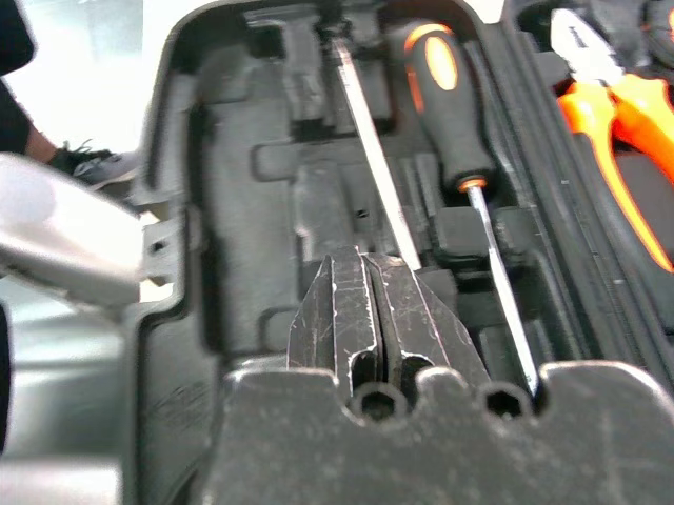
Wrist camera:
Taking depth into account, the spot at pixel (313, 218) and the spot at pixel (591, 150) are 108 mm apart.
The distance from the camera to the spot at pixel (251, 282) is 153 mm.
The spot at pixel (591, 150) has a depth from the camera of 157 mm.
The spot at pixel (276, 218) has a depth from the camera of 165 mm.
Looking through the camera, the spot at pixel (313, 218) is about 147 mm away.
